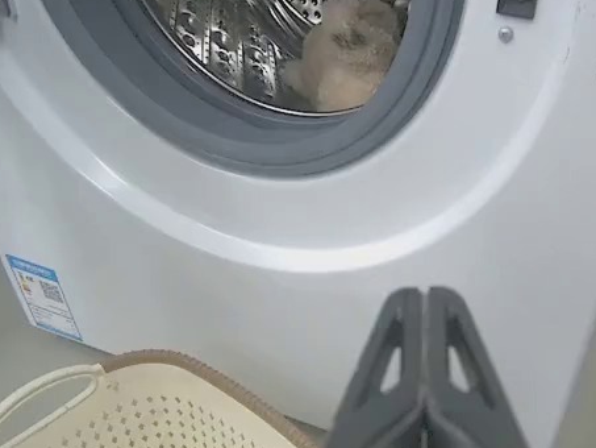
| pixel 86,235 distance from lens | 652 millimeters |
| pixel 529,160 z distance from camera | 385 millimeters |
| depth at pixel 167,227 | 595 millimeters |
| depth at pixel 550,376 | 471 millimeters |
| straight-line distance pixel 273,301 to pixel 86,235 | 201 millimeters |
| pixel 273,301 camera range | 576 millimeters |
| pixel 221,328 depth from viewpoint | 638 millimeters |
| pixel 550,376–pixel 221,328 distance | 316 millimeters |
